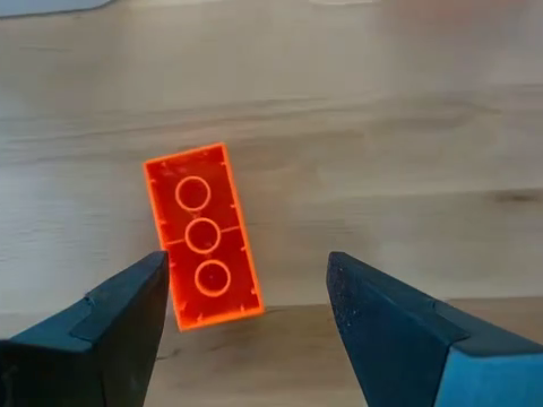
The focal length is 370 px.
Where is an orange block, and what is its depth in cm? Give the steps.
Pixel: (189, 176)
Endpoints: (183, 151), (221, 321)
Size in the image = sqrt((221 - 183)**2 + (321 - 151)**2) = 174 px
Actual size ~ 6.5 cm
Distance from the camera = focal length * actual size / size in the image = 370 * 6.5 / 174 = 13.8 cm
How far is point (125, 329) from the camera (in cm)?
6.7
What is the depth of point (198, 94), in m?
0.161
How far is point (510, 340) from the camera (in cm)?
6.1
